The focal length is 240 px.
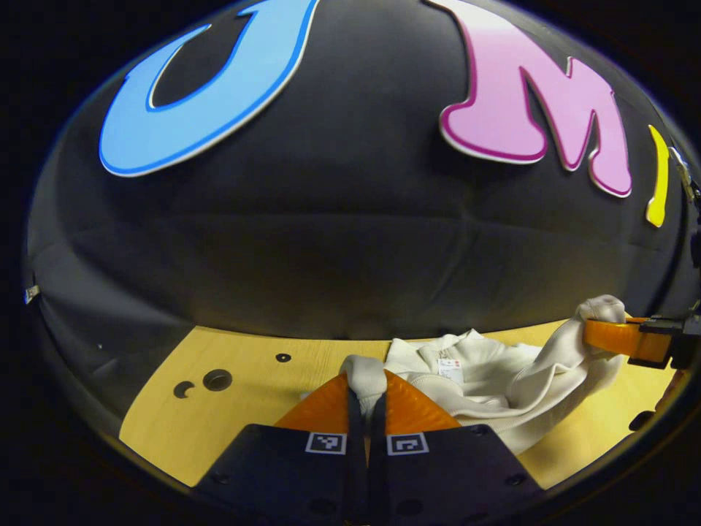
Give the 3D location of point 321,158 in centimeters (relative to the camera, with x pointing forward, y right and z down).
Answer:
(16.6, -2.4, -9.3)

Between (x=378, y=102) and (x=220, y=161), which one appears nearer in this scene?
(x=378, y=102)

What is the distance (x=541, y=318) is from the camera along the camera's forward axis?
0.33 metres

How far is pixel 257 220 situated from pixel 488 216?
222 mm

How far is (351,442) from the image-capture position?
0.06 meters

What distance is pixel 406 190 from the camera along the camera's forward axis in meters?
0.18

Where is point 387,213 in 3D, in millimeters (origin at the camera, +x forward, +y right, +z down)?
(200, 32, -50)

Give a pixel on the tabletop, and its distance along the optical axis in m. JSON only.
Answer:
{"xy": [217, 379], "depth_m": 0.288}

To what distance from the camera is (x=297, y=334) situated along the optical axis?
14.24 inches

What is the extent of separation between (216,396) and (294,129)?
39.2cm

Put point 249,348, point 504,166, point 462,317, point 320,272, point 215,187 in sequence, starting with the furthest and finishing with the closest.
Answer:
point 249,348 → point 462,317 → point 320,272 → point 215,187 → point 504,166

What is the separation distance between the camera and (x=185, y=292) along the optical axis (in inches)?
11.66

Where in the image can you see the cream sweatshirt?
[488, 380]

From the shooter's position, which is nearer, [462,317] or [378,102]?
[378,102]

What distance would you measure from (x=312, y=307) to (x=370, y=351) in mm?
139

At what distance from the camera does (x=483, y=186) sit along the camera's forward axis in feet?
0.57

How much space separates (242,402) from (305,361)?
131mm

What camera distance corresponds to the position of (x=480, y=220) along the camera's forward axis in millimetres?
198

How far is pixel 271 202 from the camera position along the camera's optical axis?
7.62 inches
